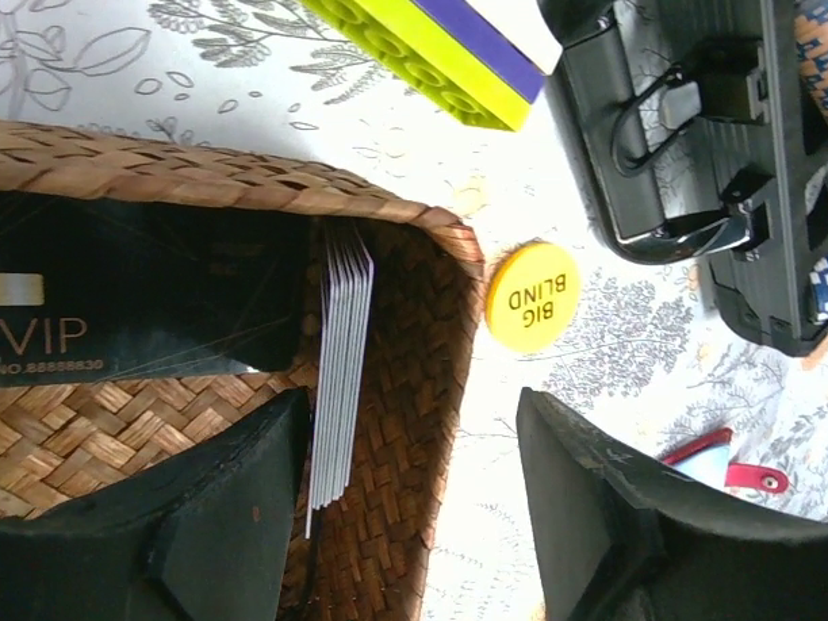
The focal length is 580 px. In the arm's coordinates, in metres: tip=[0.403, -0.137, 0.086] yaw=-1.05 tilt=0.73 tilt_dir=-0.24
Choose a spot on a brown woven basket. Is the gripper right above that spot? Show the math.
Brown woven basket: pixel (31, 452)
Going straight down, the gripper lands at: (320, 329)
Error right in the picture ~ -0.089 m
Error up in the picture ~ -0.025 m
Picture right, in the arm's axes = (cos(yaw), sin(yaw)) = (cos(-1.05), sin(-1.05)) = (0.498, -0.867)
Picture up, in the arm's axes = (-sin(yaw), cos(yaw)) = (0.867, 0.498)
Move = error right * picture right + error up * picture up = -0.089 * (0.498, -0.867) + (-0.025) * (0.867, 0.498) = (-0.066, 0.065) m
New position = tip + move = (0.403, -0.137) + (-0.066, 0.065) = (0.337, -0.072) m
Distance to move = sqrt((-0.066)**2 + 0.065**2) = 0.093 m
Lined up (within 0.02 m)? 0.093 >= 0.02, so no
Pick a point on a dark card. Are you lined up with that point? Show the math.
Dark card: pixel (123, 290)
Going straight down, the gripper lands at: (320, 329)
Error right in the picture ~ -0.057 m
Error up in the picture ~ 0.025 m
Picture right, in the arm's axes = (cos(yaw), sin(yaw)) = (cos(-1.05), sin(-1.05)) = (0.498, -0.867)
Picture up, in the arm's axes = (-sin(yaw), cos(yaw)) = (0.867, 0.498)
Move = error right * picture right + error up * picture up = -0.057 * (0.498, -0.867) + 0.025 * (0.867, 0.498) = (-0.007, 0.062) m
New position = tip + move = (0.403, -0.137) + (-0.007, 0.062) = (0.396, -0.075) m
Distance to move = sqrt((-0.007)**2 + 0.062**2) = 0.062 m
Lined up (within 0.02 m)? 0.062 >= 0.02, so no
